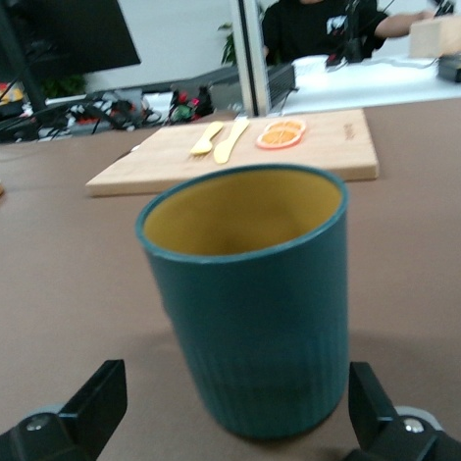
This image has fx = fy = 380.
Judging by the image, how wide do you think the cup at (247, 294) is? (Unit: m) around 0.070 m
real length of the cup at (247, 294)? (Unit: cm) around 11.6 cm
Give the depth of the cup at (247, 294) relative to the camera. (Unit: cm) around 12.0 cm
